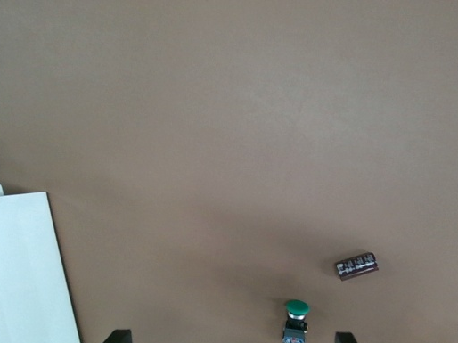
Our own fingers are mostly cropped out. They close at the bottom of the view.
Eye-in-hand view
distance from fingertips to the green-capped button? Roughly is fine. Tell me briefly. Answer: My estimate: 42 centimetres.
